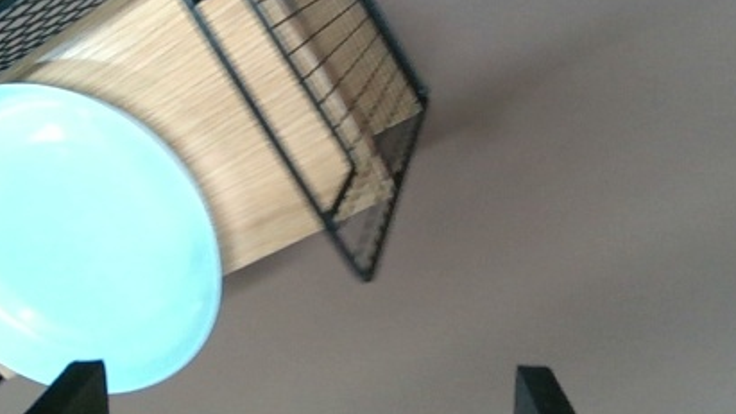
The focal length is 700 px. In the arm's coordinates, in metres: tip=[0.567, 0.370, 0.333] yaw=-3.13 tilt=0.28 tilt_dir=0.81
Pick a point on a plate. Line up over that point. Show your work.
Plate: at (63, 239)
Where the gripper would land: (440, 66)
Error right in the picture ≈ -0.191 m
Error up in the picture ≈ -0.065 m
Picture right, in the arm's axes = (cos(yaw), sin(yaw)) = (cos(-3.13), sin(-3.13)) = (-1.000, -0.012)
Picture up, in the arm's axes = (-sin(yaw), cos(yaw)) = (0.012, -1.000)
Move = error right × picture right + error up × picture up = -0.191 × (-1.000, -0.012) + (-0.065) × (0.012, -1.000) = (0.190, 0.067) m
Goal = tip + move = (0.567, 0.370) + (0.190, 0.067) = (0.757, 0.437) m
Length of the move = √(0.190² + 0.067²) = 0.201 m
Lined up to begin with (within 0.02 m)? 0.201 ≥ 0.02, so no
